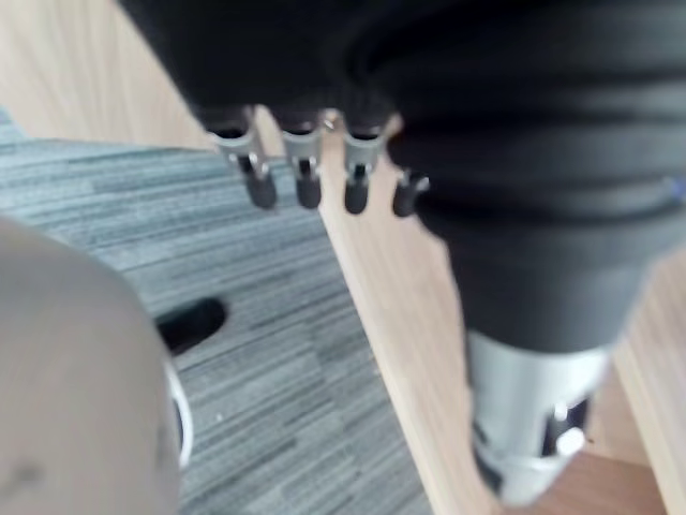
The z-distance from the camera to point (122,35) is 30.8 cm.
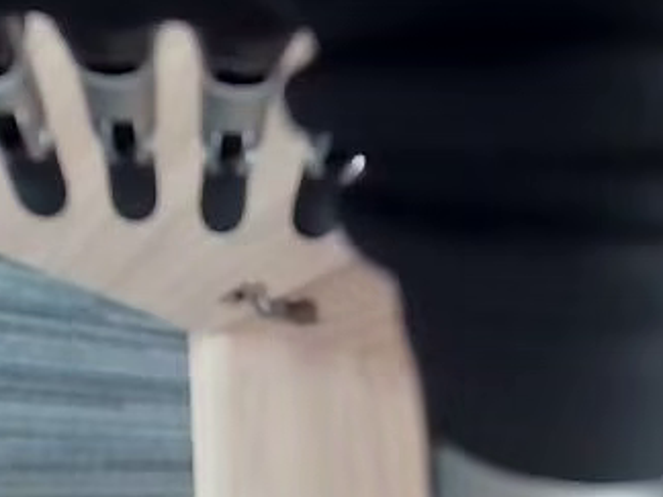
The z-distance from the camera to point (146,121) is 14.0 cm.
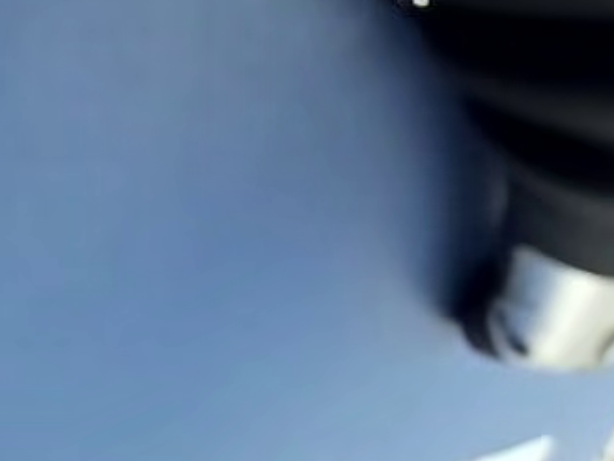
The z-distance from the camera to point (96,327) is 8.0 cm.
